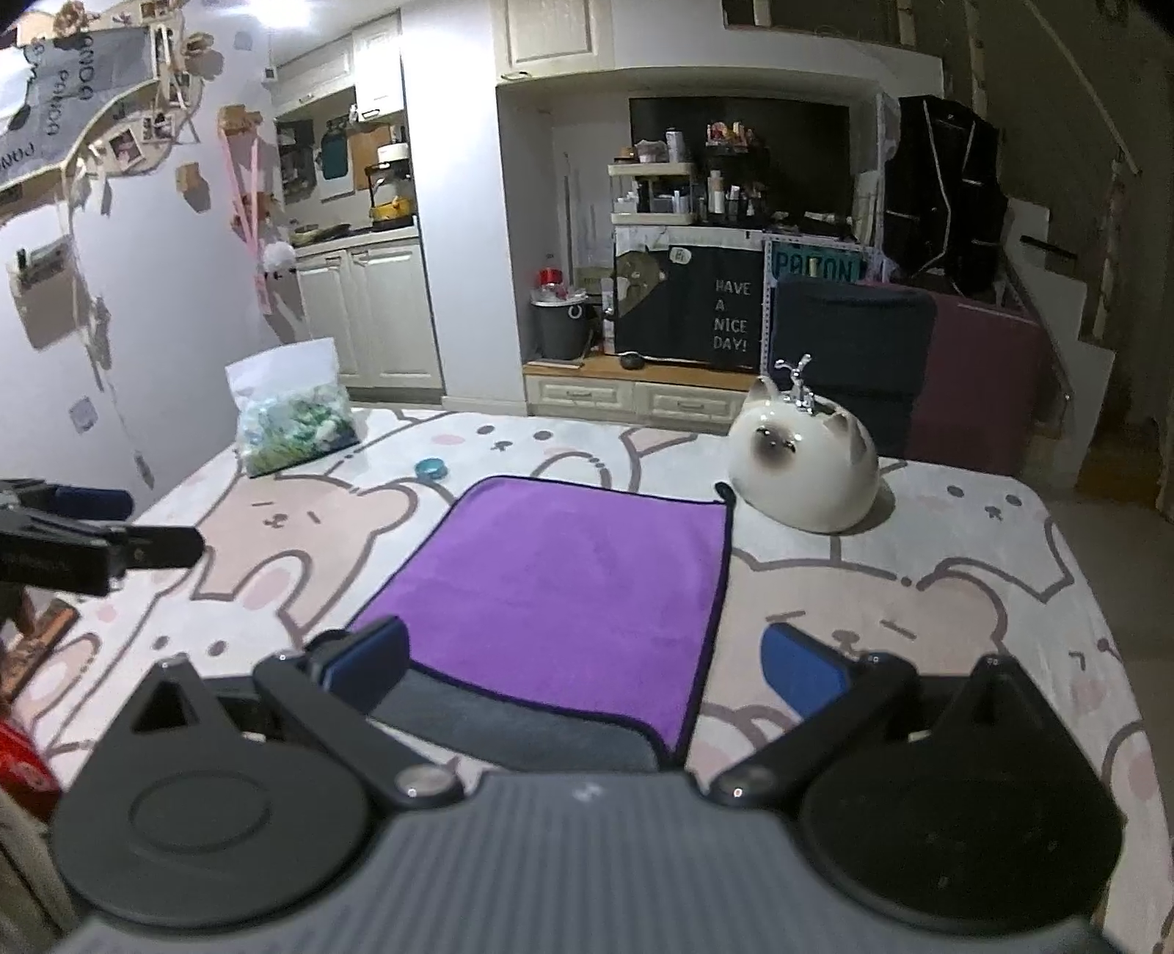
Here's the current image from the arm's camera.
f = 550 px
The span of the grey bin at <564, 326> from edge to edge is 0.24 metres.
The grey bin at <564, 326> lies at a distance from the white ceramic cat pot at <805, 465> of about 1.96 metres.
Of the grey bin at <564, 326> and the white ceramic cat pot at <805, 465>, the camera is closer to the white ceramic cat pot.
